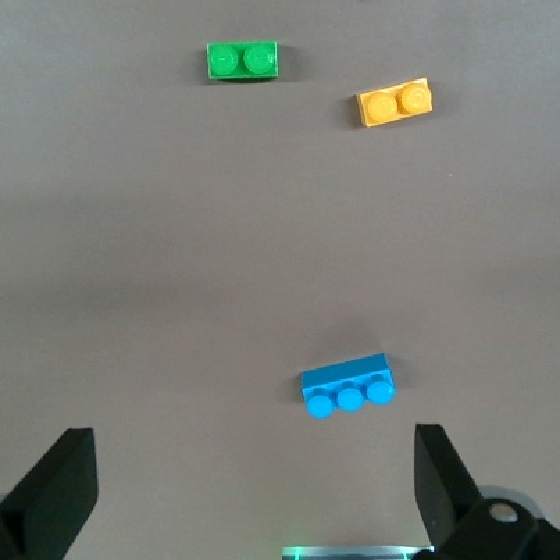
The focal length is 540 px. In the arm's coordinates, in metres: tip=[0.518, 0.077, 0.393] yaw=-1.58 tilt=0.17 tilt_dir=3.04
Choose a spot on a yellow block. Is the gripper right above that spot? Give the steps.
Yellow block: at (388, 104)
Spot straight below the gripper: (287, 194)
Error right in the picture ≈ 0.094 m
Error up in the picture ≈ 0.089 m
Picture right, in the arm's axes = (cos(yaw), sin(yaw)) = (cos(-1.58), sin(-1.58)) = (-0.009, -1.000)
Picture up, in the arm's axes = (-sin(yaw), cos(yaw)) = (1.000, -0.009)
Move = error right × picture right + error up × picture up = 0.094 × (-0.009, -1.000) + 0.089 × (1.000, -0.009) = (0.088, -0.095) m
Target = tip + move = (0.518, 0.077) + (0.088, -0.095) = (0.606, -0.018) m
Distance to move = √(0.088² + (-0.095)²) = 0.129 m
Lined up (within 0.02 m)? 0.129 ≥ 0.02, so no
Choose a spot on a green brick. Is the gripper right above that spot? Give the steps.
Green brick: at (234, 60)
Spot straight below the gripper: (287, 194)
Error right in the picture ≈ -0.042 m
Error up in the picture ≈ 0.130 m
Picture right, in the arm's axes = (cos(yaw), sin(yaw)) = (cos(-1.58), sin(-1.58)) = (-0.009, -1.000)
Picture up, in the arm's axes = (-sin(yaw), cos(yaw)) = (1.000, -0.009)
Move = error right × picture right + error up × picture up = -0.042 × (-0.009, -1.000) + 0.130 × (1.000, -0.009) = (0.130, 0.041) m
Target = tip + move = (0.518, 0.077) + (0.130, 0.041) = (0.648, 0.118) m
Distance to move = √(0.130² + 0.041²) = 0.136 m
Lined up (within 0.02 m)? 0.136 ≥ 0.02, so no
